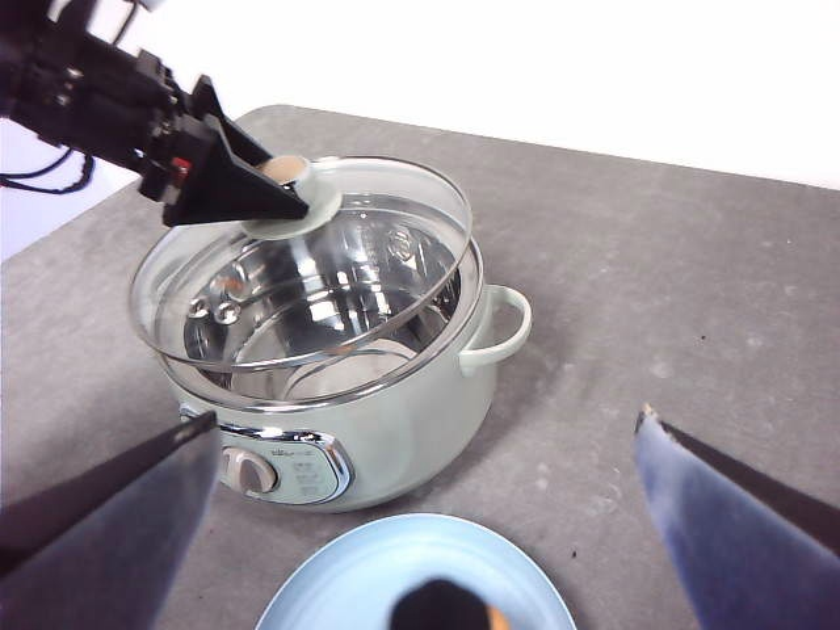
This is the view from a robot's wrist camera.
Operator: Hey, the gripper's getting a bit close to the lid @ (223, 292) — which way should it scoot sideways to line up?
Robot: left
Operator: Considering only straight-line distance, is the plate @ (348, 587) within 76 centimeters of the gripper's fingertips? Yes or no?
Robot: yes
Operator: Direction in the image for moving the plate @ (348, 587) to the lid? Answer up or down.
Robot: up
